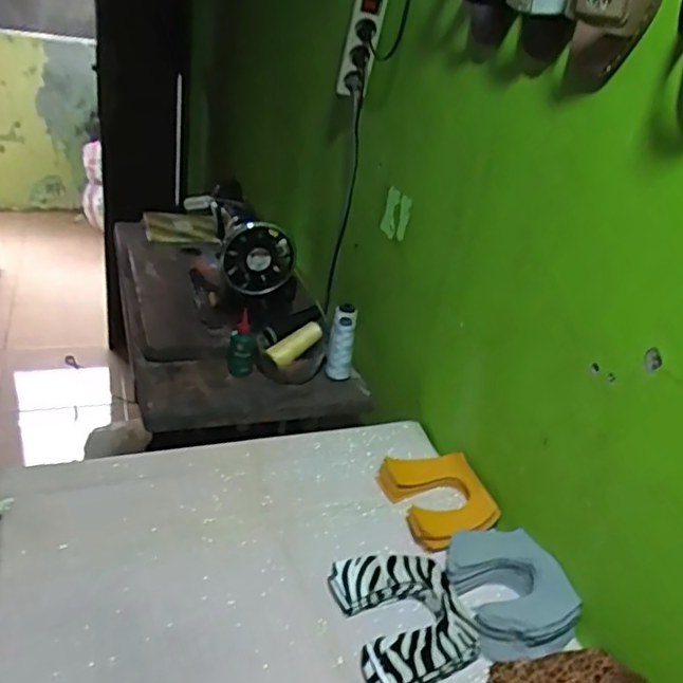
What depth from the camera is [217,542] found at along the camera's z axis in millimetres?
784

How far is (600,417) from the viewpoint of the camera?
669mm

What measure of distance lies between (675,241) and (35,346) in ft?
7.864

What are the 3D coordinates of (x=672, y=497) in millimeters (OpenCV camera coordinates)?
(311, 146, 596)

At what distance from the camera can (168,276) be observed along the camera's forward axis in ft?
4.469

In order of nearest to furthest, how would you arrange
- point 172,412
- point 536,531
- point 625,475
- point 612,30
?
point 612,30 → point 625,475 → point 536,531 → point 172,412

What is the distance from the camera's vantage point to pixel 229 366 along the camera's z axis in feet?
3.678

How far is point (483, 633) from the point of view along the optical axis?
0.686 meters

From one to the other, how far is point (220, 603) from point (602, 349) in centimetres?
49.8

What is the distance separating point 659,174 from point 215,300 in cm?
86.7

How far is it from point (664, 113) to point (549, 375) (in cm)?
30.2

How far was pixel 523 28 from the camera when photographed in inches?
27.55

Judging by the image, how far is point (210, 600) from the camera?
0.713m

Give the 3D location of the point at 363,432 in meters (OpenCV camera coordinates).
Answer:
(0.034, 0.143, 0.991)

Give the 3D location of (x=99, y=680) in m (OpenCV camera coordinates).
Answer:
(-0.231, 0.324, 0.608)

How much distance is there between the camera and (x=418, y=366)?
1.046 m

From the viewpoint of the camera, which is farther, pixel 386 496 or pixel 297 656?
pixel 386 496

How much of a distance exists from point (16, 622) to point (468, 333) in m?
0.645

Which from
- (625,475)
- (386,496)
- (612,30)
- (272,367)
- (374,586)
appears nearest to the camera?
(612,30)

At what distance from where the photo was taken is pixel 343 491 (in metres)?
0.884

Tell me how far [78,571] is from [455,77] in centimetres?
78.7

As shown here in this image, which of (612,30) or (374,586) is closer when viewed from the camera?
(612,30)

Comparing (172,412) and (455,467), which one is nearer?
(455,467)
